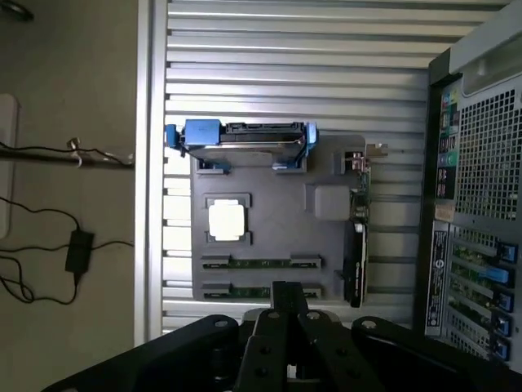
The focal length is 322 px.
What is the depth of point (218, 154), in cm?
29.4
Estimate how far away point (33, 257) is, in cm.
129.8
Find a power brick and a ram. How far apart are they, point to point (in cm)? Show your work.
Power brick: at (80, 249), depth ~ 127.1 cm
Ram: at (259, 263), depth ~ 39.9 cm
Offset in the image plane ~ 72.6 cm
Depth offset = 127.1 - 39.9 = 87.2 cm
Total distance = sqrt(offset in the image plane**2 + depth offset**2) = sqrt(72.6**2 + 87.2**2) = 113.5 cm
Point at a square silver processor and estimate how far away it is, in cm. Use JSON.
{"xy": [226, 220], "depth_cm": 38.8}
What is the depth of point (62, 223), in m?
1.28
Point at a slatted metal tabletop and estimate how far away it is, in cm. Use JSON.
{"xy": [284, 66], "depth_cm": 40.3}
